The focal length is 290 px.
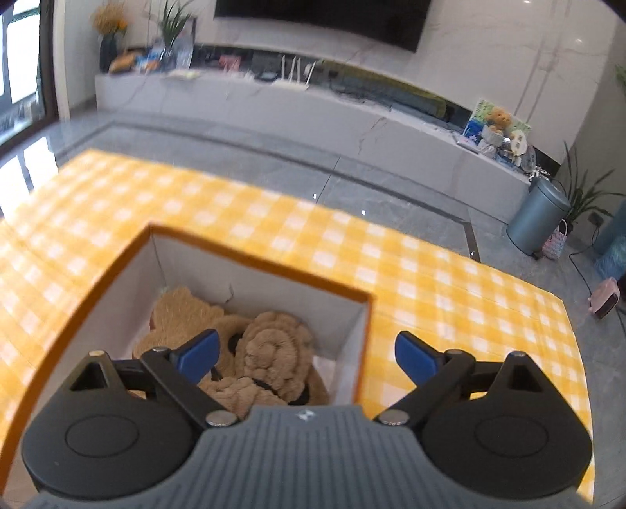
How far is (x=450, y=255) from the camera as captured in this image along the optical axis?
47.7 centimetres

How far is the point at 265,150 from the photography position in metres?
1.443

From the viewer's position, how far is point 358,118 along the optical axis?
1365 millimetres

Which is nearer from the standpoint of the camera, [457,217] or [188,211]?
[188,211]

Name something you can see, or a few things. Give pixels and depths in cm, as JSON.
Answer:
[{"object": "plush toy", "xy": [274, 352], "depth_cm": 23.7}, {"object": "box", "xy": [359, 344], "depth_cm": 21.5}]

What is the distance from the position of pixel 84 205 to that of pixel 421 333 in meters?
0.574

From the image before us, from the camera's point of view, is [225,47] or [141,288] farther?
[225,47]

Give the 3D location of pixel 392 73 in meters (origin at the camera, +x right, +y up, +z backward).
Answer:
(0.471, 1.068, -1.341)

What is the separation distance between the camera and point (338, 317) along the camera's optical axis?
25.8 cm

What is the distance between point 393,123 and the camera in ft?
4.360

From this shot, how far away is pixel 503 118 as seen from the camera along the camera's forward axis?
1.228 m

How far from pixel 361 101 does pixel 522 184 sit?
40.26 inches

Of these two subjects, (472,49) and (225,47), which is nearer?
(472,49)

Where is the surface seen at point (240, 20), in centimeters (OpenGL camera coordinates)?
(-41.1, 148.9, -129.0)

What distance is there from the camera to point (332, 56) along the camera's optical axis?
4.480ft

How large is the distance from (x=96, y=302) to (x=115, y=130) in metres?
1.863

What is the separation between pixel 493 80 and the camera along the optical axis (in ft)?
3.792

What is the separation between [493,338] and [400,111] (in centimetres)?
151.0
